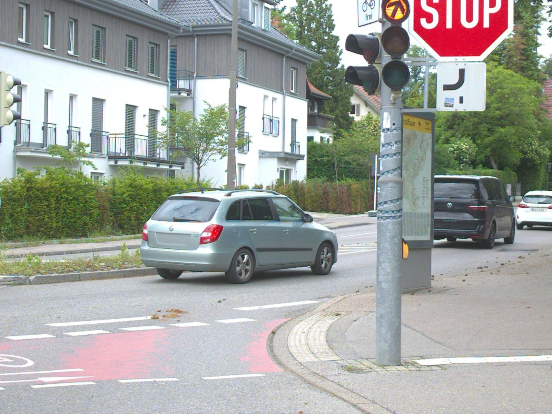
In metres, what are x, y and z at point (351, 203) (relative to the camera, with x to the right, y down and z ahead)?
(3.73, -0.17, 58.16)

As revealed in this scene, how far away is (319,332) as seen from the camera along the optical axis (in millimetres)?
12914

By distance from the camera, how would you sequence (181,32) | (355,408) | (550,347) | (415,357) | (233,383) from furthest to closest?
(181,32) → (550,347) → (415,357) → (233,383) → (355,408)

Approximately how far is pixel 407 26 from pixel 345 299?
6.95 meters

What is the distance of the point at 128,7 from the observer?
49.6 meters

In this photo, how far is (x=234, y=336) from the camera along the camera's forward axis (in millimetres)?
12462

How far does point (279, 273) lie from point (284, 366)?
10507 millimetres

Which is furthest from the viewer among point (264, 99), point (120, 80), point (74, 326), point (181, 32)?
point (264, 99)

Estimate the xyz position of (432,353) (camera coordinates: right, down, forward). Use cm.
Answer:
(143, 133, 1082)

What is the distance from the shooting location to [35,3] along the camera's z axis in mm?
44301

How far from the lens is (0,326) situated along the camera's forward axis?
12820mm

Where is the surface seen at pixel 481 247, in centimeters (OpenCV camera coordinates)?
(551, 108, 3174)

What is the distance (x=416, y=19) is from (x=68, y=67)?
3749 cm

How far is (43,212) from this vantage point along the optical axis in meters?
33.9

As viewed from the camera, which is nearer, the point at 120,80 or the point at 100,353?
the point at 100,353

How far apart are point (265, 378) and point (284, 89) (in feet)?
187

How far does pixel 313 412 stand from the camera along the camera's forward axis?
8.35 meters

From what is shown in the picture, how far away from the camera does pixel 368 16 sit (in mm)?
10505

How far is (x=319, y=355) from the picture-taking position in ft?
36.6

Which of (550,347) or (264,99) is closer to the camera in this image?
(550,347)

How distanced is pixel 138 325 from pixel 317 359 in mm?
2931

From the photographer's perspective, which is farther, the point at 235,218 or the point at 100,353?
the point at 235,218

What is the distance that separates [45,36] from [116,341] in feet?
114
